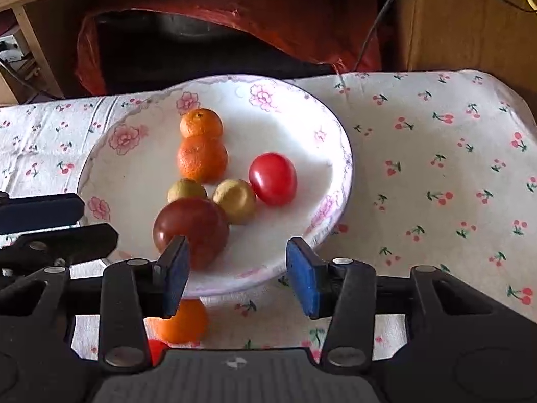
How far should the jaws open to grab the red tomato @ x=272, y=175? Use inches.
About 1.1in.
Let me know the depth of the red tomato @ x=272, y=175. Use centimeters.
About 22.5cm.
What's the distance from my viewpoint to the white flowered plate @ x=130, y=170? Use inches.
About 10.6in.
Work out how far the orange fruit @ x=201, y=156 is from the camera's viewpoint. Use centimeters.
About 24.4cm.
